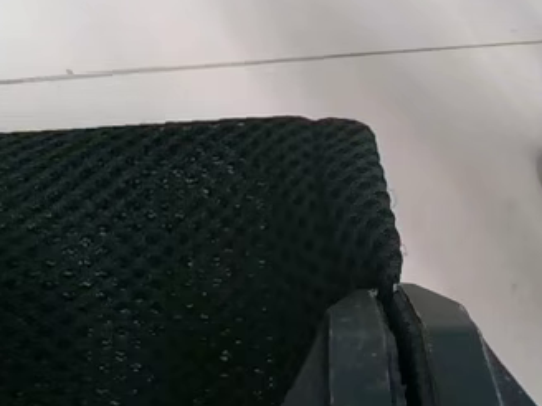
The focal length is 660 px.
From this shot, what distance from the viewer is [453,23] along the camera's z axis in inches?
13.63

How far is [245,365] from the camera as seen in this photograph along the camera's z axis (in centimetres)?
10.1

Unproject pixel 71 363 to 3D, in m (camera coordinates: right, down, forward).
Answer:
(-0.030, 0.024, 0.099)

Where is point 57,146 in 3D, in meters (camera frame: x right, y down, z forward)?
(-0.040, -0.011, 0.127)

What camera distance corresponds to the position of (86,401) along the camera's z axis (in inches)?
3.78

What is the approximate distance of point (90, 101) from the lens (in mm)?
192

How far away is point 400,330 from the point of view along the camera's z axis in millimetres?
81

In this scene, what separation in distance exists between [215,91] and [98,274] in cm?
12.5

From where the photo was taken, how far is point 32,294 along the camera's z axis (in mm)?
105

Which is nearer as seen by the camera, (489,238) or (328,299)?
(328,299)

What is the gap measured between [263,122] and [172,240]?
3.2 cm

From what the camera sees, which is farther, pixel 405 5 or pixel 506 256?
pixel 405 5

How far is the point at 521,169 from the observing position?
0.297 m

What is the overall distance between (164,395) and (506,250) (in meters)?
0.193

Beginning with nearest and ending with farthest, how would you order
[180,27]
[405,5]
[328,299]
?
[328,299] < [180,27] < [405,5]

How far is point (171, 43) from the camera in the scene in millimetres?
224

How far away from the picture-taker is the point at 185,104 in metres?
0.211

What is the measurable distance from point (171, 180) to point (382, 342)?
6.1 centimetres

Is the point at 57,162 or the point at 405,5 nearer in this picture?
the point at 57,162

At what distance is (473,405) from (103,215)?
0.073 meters

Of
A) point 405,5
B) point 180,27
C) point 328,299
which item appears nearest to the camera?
point 328,299

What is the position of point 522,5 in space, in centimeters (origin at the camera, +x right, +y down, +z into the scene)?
(16.1, -12.6, 41.3)
